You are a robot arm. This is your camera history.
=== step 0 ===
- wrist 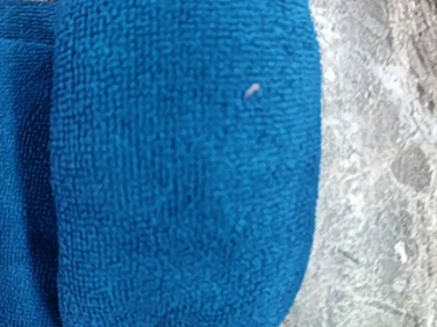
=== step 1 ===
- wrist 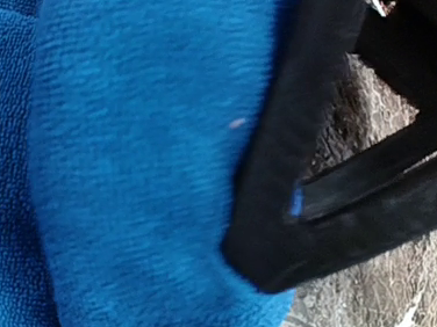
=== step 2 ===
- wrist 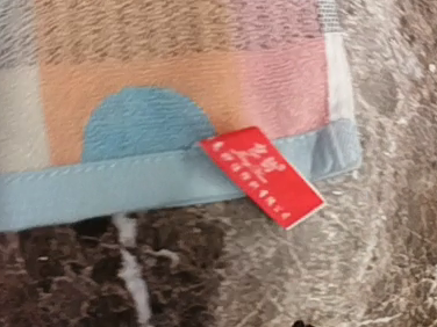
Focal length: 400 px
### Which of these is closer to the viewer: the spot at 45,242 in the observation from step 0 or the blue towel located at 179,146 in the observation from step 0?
The blue towel located at 179,146 in the observation from step 0 is nearer.

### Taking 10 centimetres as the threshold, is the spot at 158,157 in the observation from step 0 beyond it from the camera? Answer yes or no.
no

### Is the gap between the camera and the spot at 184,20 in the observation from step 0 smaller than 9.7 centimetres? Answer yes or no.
yes

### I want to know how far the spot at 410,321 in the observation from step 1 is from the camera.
16.1 centimetres from the camera.

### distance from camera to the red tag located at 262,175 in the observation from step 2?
It's about 11.1 centimetres away.

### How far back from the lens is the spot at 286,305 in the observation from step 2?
The camera is 13.6 centimetres from the spot at 286,305 in the observation from step 2.

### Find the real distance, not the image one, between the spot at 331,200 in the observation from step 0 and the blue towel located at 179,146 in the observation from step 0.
I'd say 7.3 centimetres.

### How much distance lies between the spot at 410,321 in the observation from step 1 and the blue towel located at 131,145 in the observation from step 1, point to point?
15.9 centimetres or so.

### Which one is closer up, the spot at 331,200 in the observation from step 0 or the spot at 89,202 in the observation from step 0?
That would be the spot at 89,202 in the observation from step 0.

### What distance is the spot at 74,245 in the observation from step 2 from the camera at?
About 12.6 centimetres from the camera.

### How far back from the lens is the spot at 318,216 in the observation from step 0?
Approximately 12.3 centimetres.

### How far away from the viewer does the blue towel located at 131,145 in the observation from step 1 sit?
It's 6.8 centimetres away.

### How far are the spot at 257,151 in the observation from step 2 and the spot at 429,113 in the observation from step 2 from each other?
Close to 7.7 centimetres.

